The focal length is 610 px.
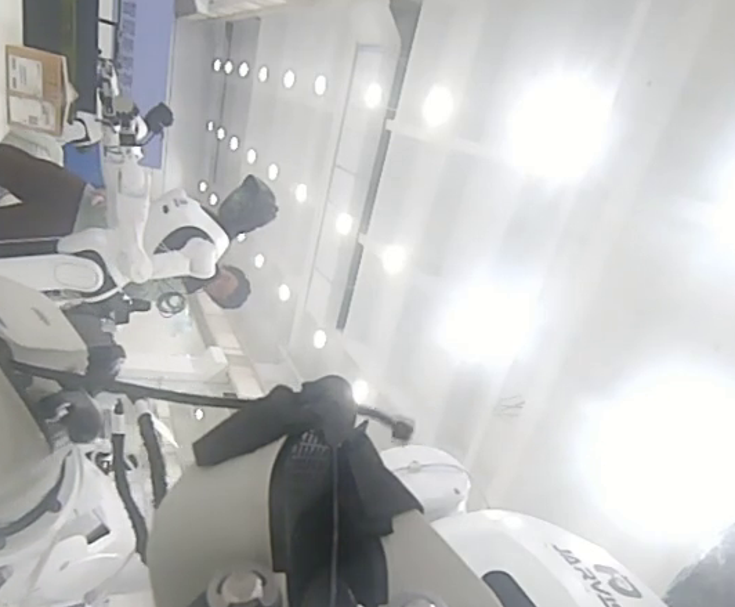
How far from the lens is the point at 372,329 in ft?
20.170

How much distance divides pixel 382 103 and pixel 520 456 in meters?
3.534

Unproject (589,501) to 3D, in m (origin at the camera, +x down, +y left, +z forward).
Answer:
(1.454, -1.594, 4.262)

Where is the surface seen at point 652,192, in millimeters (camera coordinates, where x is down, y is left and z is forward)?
(-632, -1889, 4503)

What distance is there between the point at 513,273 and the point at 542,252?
26.8 centimetres

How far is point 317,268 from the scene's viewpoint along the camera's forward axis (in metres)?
6.749

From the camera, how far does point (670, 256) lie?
428.7cm

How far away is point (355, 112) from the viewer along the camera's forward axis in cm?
663.9

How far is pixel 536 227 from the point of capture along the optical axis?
5.071 meters

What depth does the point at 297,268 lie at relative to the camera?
271.63 inches

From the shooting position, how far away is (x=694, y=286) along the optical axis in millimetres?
4109

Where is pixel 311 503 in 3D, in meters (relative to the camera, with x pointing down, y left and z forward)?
(0.039, 0.011, 0.110)

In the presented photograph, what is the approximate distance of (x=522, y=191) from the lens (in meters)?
5.213

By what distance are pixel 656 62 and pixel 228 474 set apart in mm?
5211

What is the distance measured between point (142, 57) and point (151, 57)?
0.074 m

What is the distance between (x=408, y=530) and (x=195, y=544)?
3.8cm

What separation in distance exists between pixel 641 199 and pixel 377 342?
8.294 feet

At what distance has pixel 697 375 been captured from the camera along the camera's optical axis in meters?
3.940
